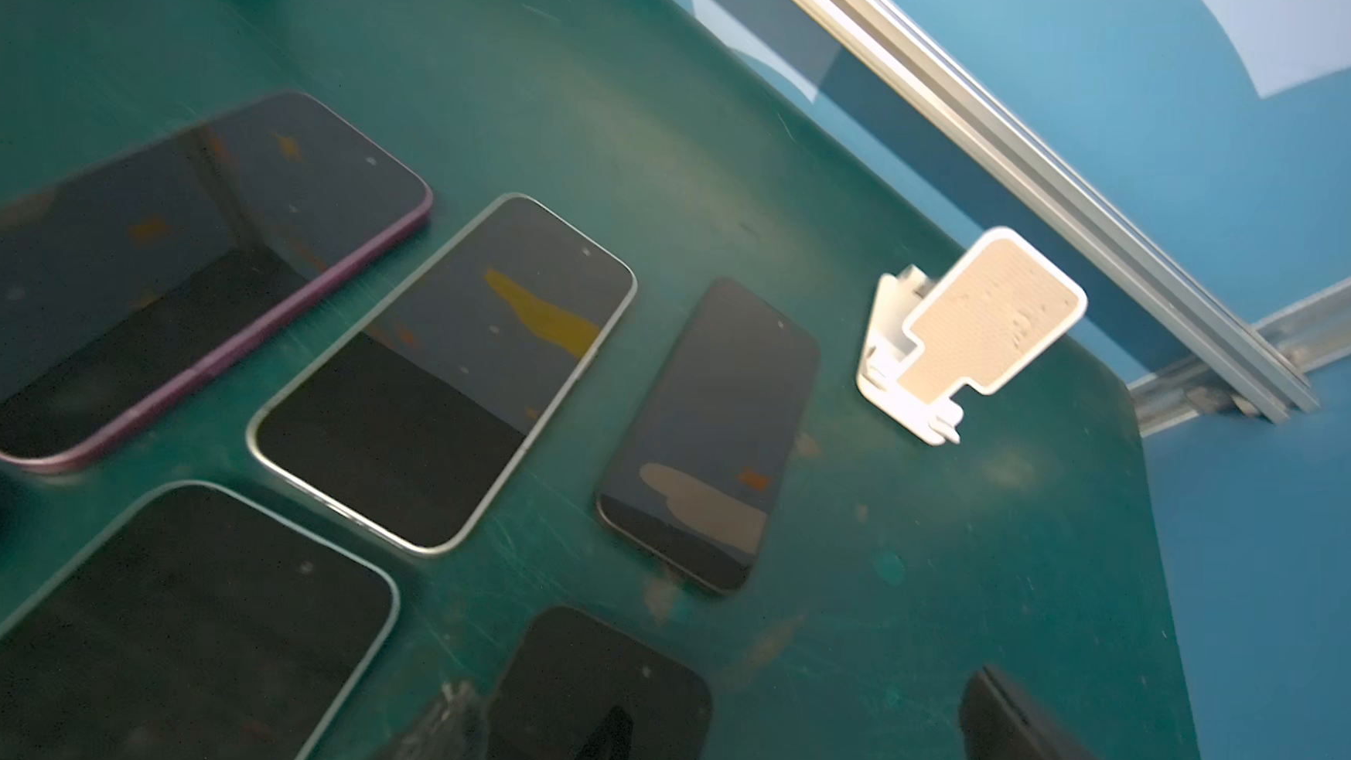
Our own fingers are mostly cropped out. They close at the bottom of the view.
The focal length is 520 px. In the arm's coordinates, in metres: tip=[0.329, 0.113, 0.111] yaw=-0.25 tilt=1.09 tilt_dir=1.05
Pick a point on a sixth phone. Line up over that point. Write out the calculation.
Sixth phone: at (595, 749)
Where the gripper would land: (578, 723)
Offset right in the image ≈ 0.006 m
Offset up in the image ≈ -0.006 m
Image right, in the arm's axes = (cos(yaw), sin(yaw)) = (cos(-0.25), sin(-0.25)) = (0.969, -0.247)
Image up, in the arm's axes = (-sin(yaw), cos(yaw)) = (0.247, 0.969)
Move = offset right * image right + offset up * image up = 0.006 * (0.969, -0.247) + (-0.006) * (0.247, 0.969) = (0.004, -0.007) m
Goal = tip + move = (0.329, 0.113) + (0.004, -0.007) = (0.333, 0.106) m
Distance to move = sqrt(0.004^2 + (-0.007)^2) = 0.008 m
Lined up already (within 0.02 m)? 0.008 < 0.02, so yes
